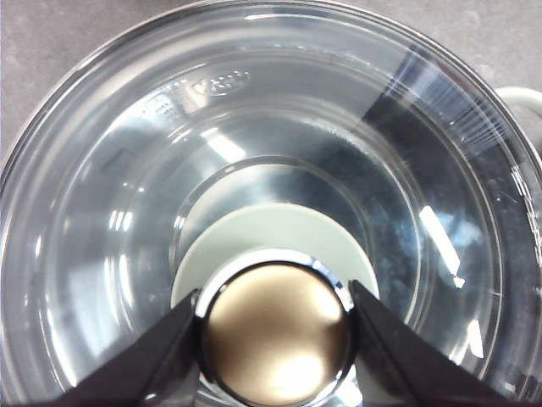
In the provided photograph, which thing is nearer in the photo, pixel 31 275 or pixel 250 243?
pixel 250 243

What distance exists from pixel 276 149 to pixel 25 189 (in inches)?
5.65

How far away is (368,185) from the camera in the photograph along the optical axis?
0.841 ft

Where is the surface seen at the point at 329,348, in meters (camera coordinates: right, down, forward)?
(0.012, 0.038, 0.102)

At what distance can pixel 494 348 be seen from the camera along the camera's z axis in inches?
6.89

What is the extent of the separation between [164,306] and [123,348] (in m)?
0.033

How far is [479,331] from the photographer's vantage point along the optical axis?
184mm

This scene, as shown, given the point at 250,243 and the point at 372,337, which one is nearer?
the point at 372,337

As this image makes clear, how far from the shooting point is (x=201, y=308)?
0.107 m

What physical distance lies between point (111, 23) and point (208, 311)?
27.5cm

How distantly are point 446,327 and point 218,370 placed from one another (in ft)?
0.500

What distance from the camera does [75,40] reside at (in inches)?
11.55

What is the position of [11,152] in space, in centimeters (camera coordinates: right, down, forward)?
(-10.9, -2.0, 15.5)

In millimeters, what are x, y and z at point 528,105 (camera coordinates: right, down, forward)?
(115, -45, 180)

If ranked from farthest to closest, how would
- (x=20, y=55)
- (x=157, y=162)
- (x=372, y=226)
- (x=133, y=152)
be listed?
1. (x=20, y=55)
2. (x=372, y=226)
3. (x=157, y=162)
4. (x=133, y=152)

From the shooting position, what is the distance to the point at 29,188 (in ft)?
0.541

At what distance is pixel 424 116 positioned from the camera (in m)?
0.179

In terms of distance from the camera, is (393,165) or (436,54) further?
(393,165)

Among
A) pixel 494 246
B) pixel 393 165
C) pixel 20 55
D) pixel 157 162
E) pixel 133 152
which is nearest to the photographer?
pixel 494 246

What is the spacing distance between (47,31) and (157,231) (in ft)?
0.599

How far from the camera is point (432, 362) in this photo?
0.082 meters

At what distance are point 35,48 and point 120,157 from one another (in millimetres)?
175

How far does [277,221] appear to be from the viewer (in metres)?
0.130
